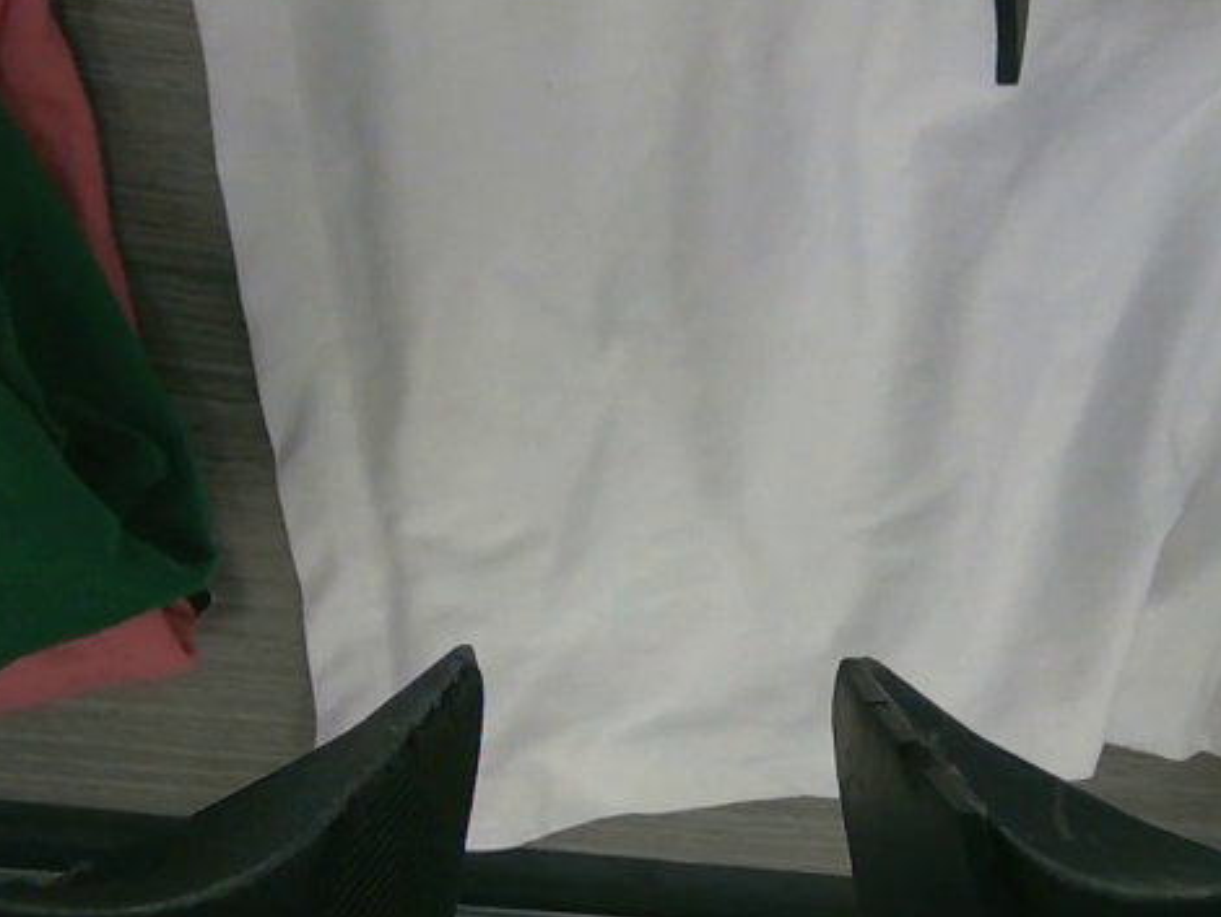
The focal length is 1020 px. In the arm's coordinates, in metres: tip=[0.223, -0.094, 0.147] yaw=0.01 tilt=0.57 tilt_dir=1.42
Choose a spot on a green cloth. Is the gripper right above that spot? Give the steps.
Green cloth: at (29, 513)
Spot straight below the gripper: (620, 462)
Offset right in the picture ≈ -0.116 m
Offset up in the picture ≈ 0.010 m, ignoring height (the point only appears below the landing spot because of the viewpoint)
Picture right, in the arm's axes = (cos(yaw), sin(yaw)) = (cos(0.01), sin(0.01)) = (1.000, 0.010)
Picture up, in the arm's axes = (-sin(yaw), cos(yaw)) = (-0.010, 1.000)
Move = offset right · picture right + offset up · picture up = -0.116 · (1.000, 0.010) + 0.010 · (-0.010, 1.000) = (-0.116, 0.009) m
Target = tip + move = (0.223, -0.094) + (-0.116, 0.009) = (0.107, -0.085) m
Length of the move = √((-0.116)² + 0.009²) = 0.116 m
Lined up (within 0.02 m)? 0.116 ≥ 0.02, so no
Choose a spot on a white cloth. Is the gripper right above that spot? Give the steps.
White cloth: at (718, 344)
Spot straight below the gripper: (620, 462)
Offset right in the picture ≈ 0.026 m
Offset up in the picture ≈ 0.032 m
Picture right, in the arm's axes = (cos(yaw), sin(yaw)) = (cos(0.01), sin(0.01)) = (1.000, 0.010)
Picture up, in the arm's axes = (-sin(yaw), cos(yaw)) = (-0.010, 1.000)
Move = offset right · picture right + offset up · picture up = 0.026 · (1.000, 0.010) + 0.032 · (-0.010, 1.000) = (0.026, 0.032) m
Target = tip + move = (0.223, -0.094) + (0.026, 0.032) = (0.249, -0.062) m
Length of the move = √(0.026² + 0.032²) = 0.041 m
Lined up (within 0.02 m)? 0.041 ≥ 0.02, so no
